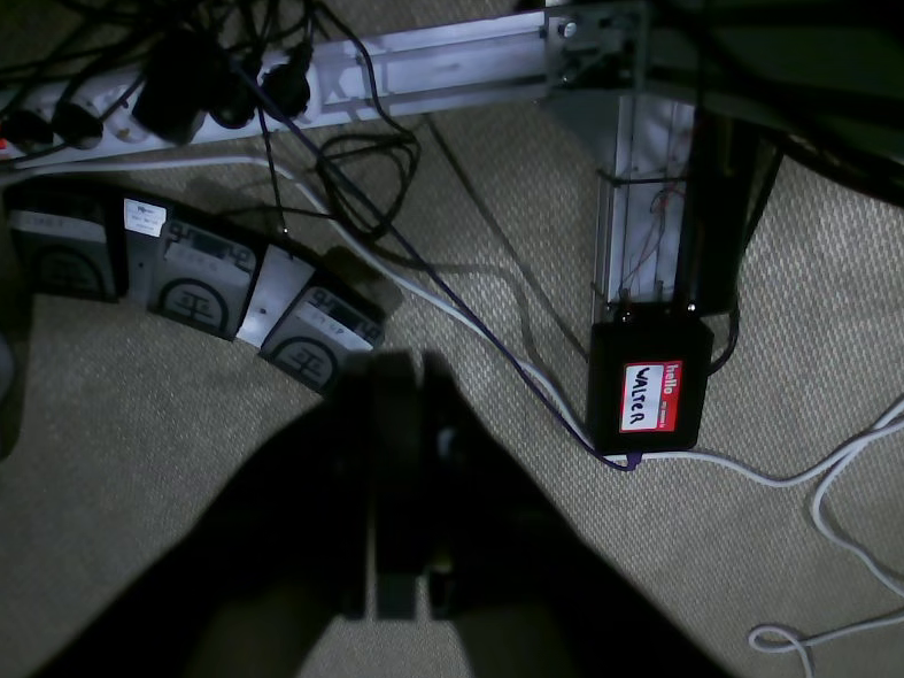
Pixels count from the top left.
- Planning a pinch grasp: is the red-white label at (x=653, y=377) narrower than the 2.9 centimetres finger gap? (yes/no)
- No.
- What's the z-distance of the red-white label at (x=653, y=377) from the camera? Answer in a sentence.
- The red-white label at (x=653, y=377) is at a depth of 60.5 centimetres.
